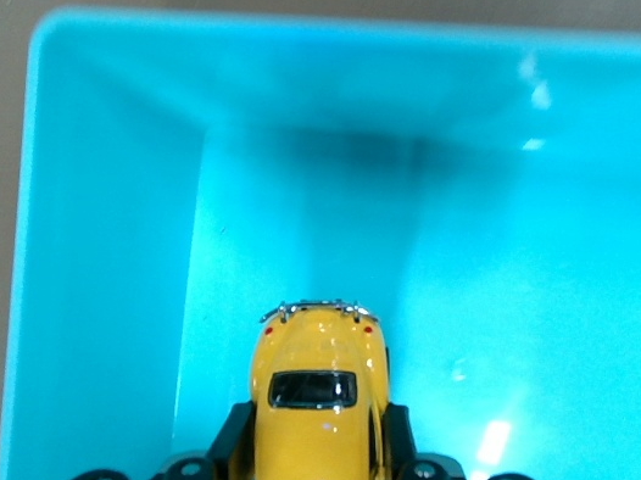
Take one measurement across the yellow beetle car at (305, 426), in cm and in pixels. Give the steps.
Physical span: about 3.8 cm
Endpoints: (255, 426), (380, 426)
Span in the image = 380 - 255 = 125 px
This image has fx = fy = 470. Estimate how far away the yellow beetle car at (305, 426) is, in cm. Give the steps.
Depth = focal length * physical span / span in the image = 470 * 3.8 / 125 = 14.3 cm
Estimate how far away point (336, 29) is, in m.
0.127
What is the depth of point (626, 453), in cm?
22.0
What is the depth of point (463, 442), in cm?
23.3
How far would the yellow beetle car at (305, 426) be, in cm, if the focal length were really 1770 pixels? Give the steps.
Depth = focal length * physical span / span in the image = 1770 * 3.8 / 125 = 53.8 cm
